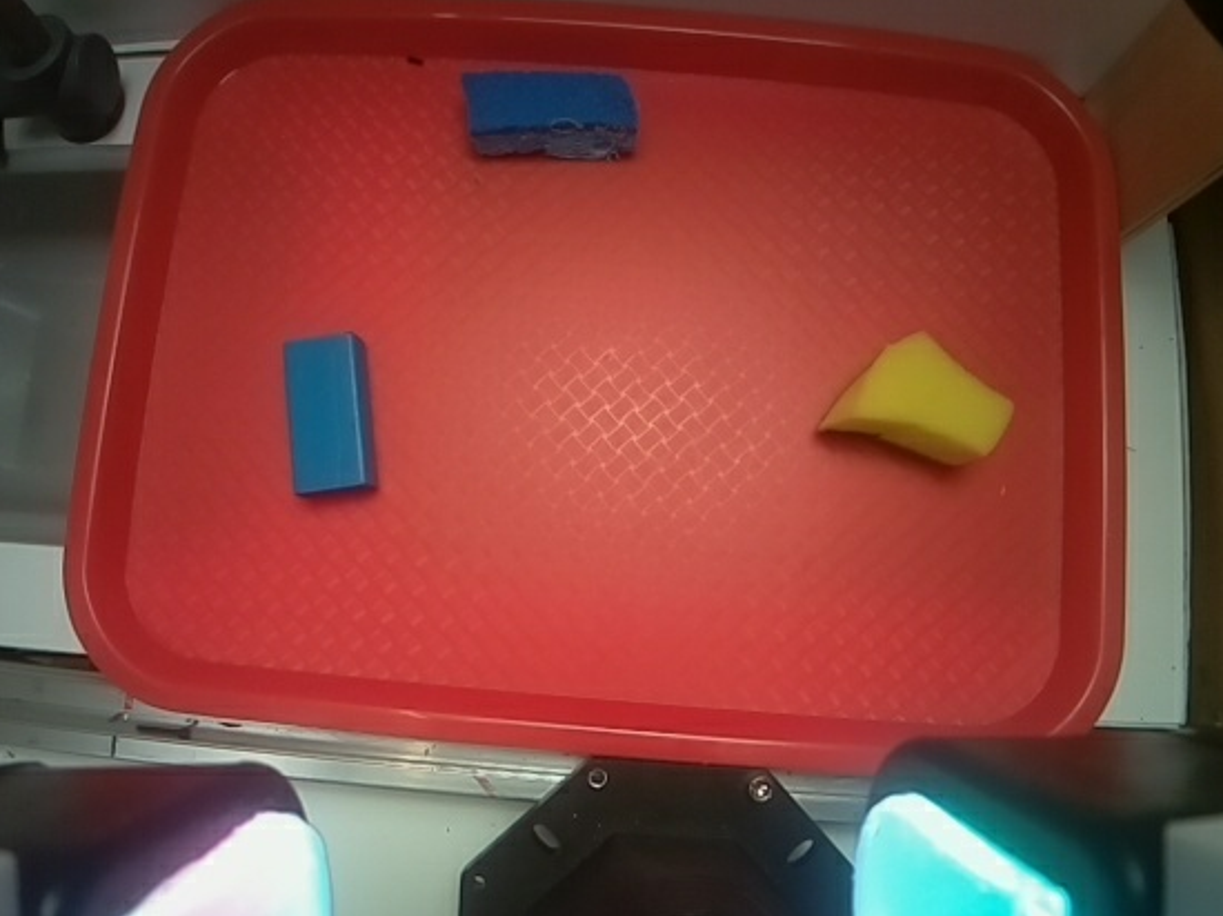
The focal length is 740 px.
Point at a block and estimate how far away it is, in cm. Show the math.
Location: (330, 414)
Edge pixels: (323, 337), (334, 495)
Size in pixels = √((334 - 323)² + (495 - 337)²) = 158 px
Actual size ≈ 6.3 cm
Depth = focal length × actual size / size in pixels = 740 × 6.3 / 158 = 29.5 cm
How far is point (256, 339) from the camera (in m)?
0.303
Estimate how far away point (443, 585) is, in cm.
29.2
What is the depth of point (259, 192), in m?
0.310
